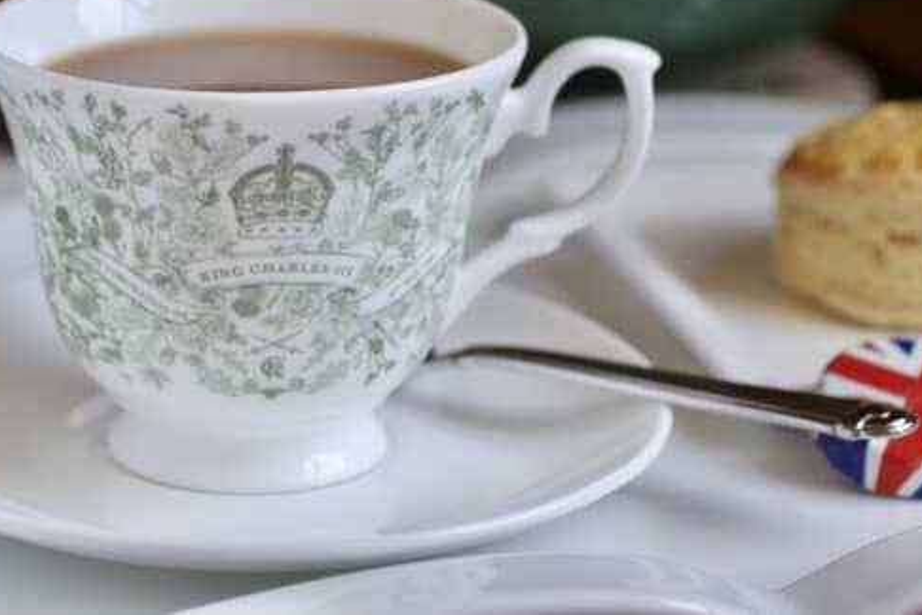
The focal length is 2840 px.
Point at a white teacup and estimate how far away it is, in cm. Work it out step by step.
Position in the image: (327, 230)
Edge pixels: (42, 276), (651, 88)
Apparent size = √((651 − 42)² + (276 − 88)²) = 637 px
Real size ≈ 10.7 cm
Depth = focal length × real size / apparent size = 2840 × 10.7 / 637 = 47.7 cm
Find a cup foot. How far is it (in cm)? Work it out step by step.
Position in the image: (247, 454)
Edge pixels: (110, 454), (384, 454)
Apparent size = 384 − 110 = 274 px
Real size ≈ 4.7 cm
Depth = focal length × real size / apparent size = 2840 × 4.7 / 274 = 48.7 cm
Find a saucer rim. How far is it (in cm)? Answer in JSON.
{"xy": [230, 547], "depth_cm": 44.1}
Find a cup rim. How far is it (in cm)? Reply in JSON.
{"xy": [253, 97], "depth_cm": 44.9}
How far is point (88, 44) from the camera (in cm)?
51.6
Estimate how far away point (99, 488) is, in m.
0.478
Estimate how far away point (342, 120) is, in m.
0.455
